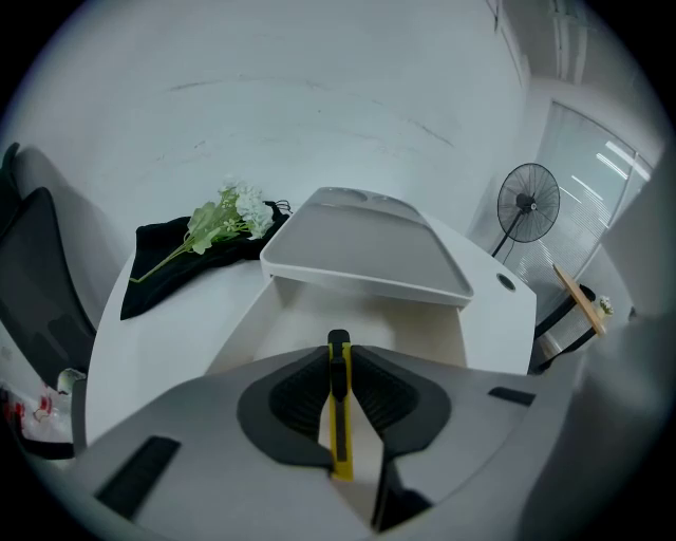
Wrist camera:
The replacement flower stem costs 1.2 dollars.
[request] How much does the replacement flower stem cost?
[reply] 1.2 dollars
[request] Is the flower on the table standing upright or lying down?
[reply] Lying down
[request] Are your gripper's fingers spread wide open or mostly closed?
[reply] Your gripper's fingers look mostly closed, close together around a narrow yellow and black piece.
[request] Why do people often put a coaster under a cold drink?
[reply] A coaster keeps moisture from the glass from leaving marks on the table.
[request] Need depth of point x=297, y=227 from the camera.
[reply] 17.4 centimeters, roughly.
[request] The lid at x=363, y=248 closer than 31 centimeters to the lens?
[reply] yep
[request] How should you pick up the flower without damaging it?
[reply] Gently, by the stem
